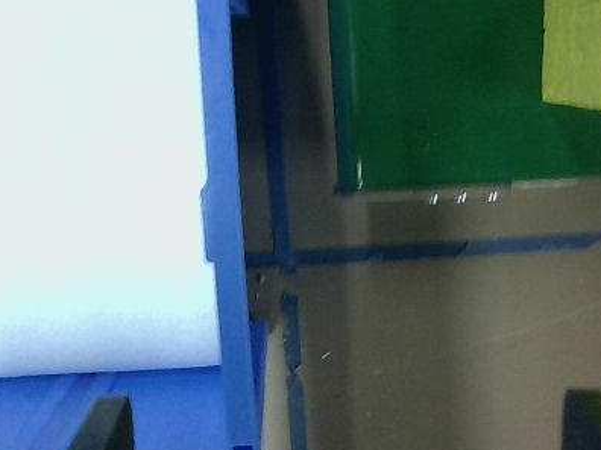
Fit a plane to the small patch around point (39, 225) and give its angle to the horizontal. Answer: 2 deg
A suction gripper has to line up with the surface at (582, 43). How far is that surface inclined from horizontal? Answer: 85 deg
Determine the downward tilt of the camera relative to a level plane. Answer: 76 deg
